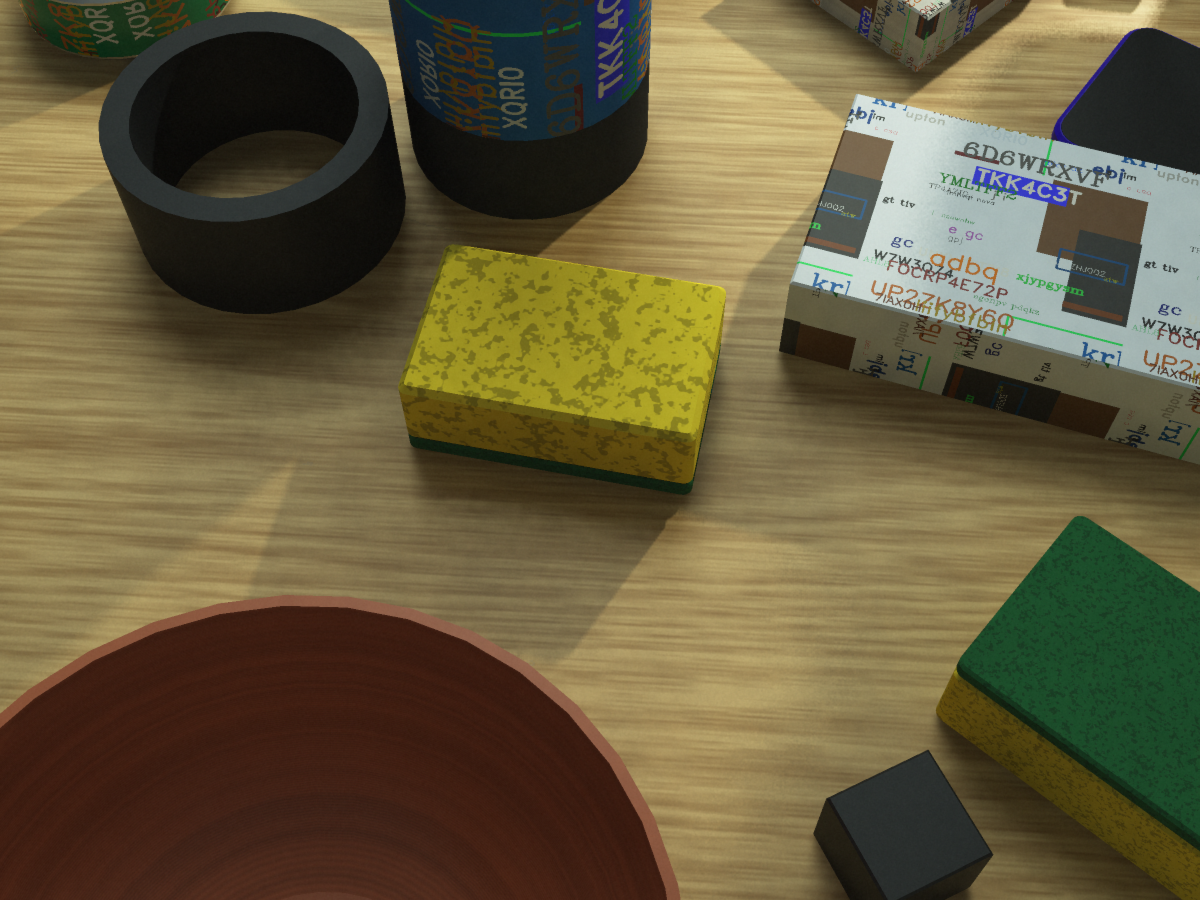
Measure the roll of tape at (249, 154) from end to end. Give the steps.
True size ≈ 10.7 cm
Endpoints: (225, 15), (278, 312)
Size in pixels = √((278 − 225)² + (312 − 15)²) = 302 px
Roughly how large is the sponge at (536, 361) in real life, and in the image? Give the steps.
True size ≈ 9.3 cm
Endpoints: (414, 340), (711, 392)
Size in pixels = √((711 − 414)² + (392 − 340)²) = 302 px
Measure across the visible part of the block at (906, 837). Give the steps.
True size ≈ 4.0 cm
Endpoints: (837, 876), (963, 806)
Size in pixels = √((963 − 837)² + (876 − 806)²) = 144 px
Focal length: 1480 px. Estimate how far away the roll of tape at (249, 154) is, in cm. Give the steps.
Distance = focal length × true size / size in pixels = 1480 × 10.7 / 302 = 52.4 cm
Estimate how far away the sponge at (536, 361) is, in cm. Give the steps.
Distance = focal length × true size / size in pixels = 1480 × 9.3 / 302 = 45.6 cm
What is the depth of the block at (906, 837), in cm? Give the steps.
Distance = focal length × true size / size in pixels = 1480 × 4.0 / 144 = 41.1 cm
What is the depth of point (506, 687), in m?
0.368
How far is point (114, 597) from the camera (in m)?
0.451
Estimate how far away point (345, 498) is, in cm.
46.9
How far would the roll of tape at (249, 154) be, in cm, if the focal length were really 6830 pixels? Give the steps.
Distance = focal length × true size / size in pixels = 6830 × 10.7 / 302 = 242.0 cm
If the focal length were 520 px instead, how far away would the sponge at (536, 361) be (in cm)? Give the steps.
Distance = focal length × true size / size in pixels = 520 × 9.3 / 302 = 16.0 cm
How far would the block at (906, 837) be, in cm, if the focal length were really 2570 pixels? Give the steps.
Distance = focal length × true size / size in pixels = 2570 × 4.0 / 144 = 71.4 cm
